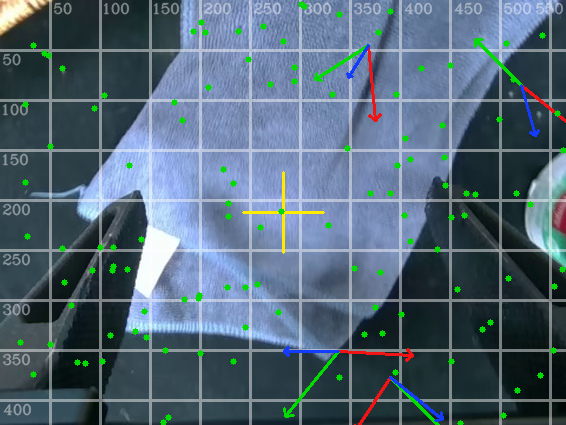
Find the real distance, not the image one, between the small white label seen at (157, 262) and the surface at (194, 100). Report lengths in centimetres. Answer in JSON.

{"answer_cm": 8.0}

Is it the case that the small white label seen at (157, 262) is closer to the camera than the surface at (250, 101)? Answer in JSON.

{"answer": false}

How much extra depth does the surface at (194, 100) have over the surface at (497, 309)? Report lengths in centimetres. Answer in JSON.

{"answer_cm": 5.2}

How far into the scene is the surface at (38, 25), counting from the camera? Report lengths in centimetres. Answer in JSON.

{"answer_cm": 15.4}

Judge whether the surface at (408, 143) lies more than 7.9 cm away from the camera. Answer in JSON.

{"answer": true}

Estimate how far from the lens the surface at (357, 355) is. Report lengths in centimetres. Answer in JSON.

{"answer_cm": 19.8}

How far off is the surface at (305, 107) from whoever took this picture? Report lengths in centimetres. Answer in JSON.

{"answer_cm": 13.9}

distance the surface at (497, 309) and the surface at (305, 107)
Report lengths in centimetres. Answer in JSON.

{"answer_cm": 8.8}

